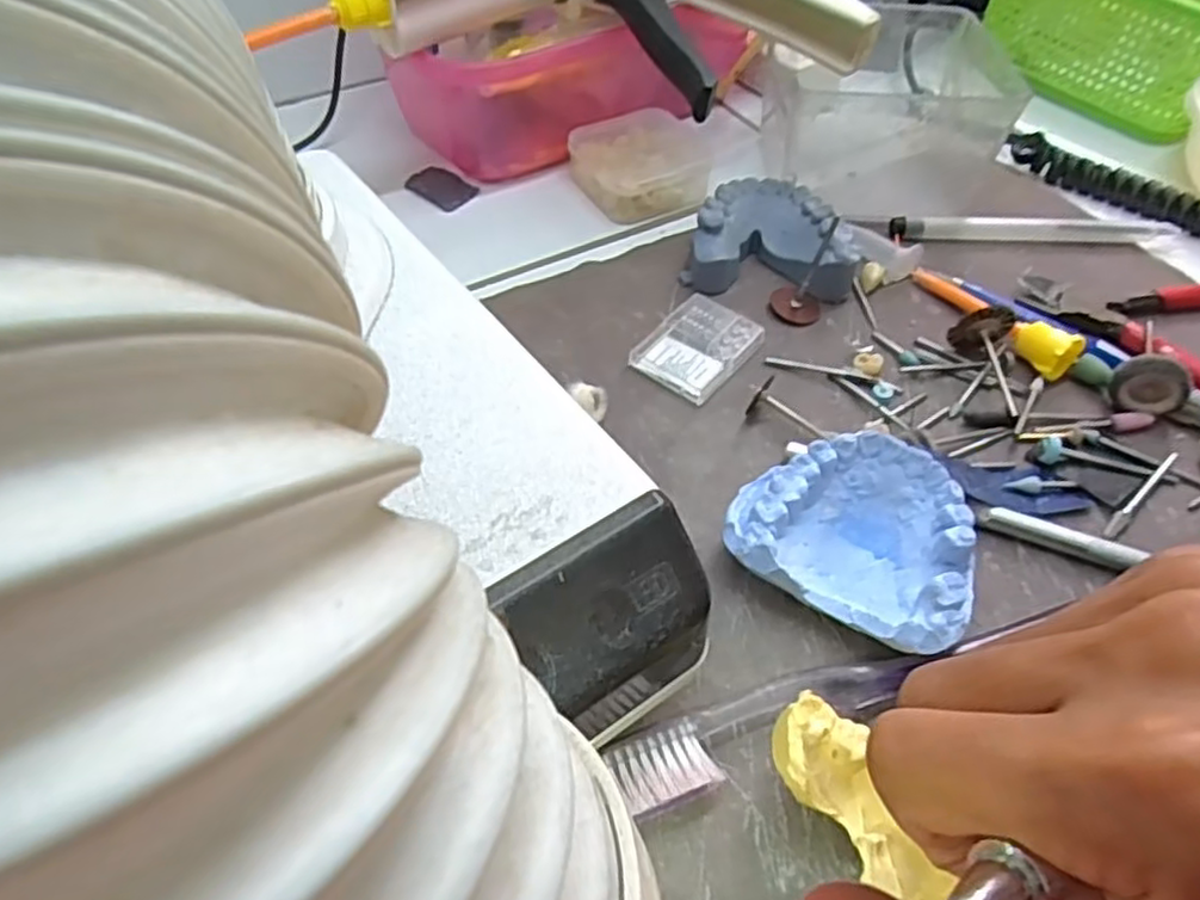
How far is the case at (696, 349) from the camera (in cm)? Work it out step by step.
Edge pixels: (660, 384), (734, 311)
Physical span: about 4.0 cm
Span in pixels = sqrt((734 - 660)^2 + (384 - 311)^2) = 104 px
Focal length: about 800 px
Distance from the camera = focal length * physical span / span in pixels = 800 * 4.0 / 104 = 30.8 cm
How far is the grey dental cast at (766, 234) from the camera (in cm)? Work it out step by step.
Edge pixels: (685, 261), (860, 261)
Physical span: about 7.3 cm
Span in pixels = 860 - 685 = 175 px
Distance from the camera = focal length * physical span / span in pixels = 800 * 7.3 / 175 = 33.4 cm
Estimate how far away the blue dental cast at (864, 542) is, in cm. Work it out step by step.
Edge pixels: (724, 542), (976, 542)
Physical span: about 7.5 cm
Span in pixels = 976 - 724 = 252 px
Distance from the camera = focal length * physical span / span in pixels = 800 * 7.5 / 252 = 23.8 cm
